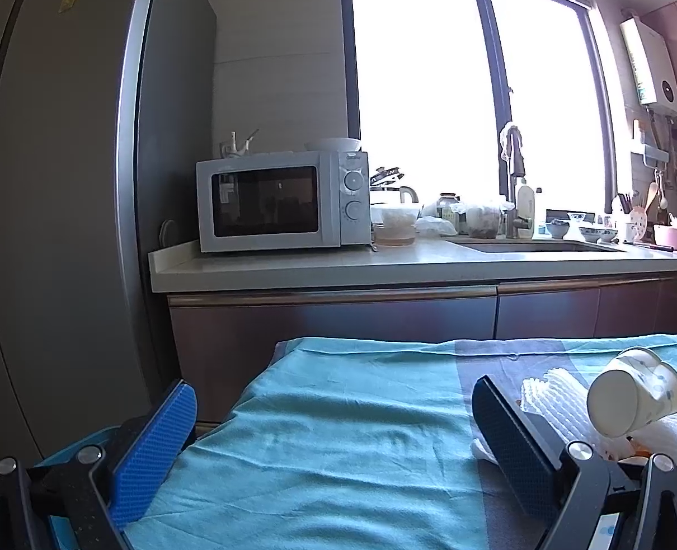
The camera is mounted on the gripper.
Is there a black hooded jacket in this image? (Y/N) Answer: N.
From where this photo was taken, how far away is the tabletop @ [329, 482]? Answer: 22.7 centimeters.
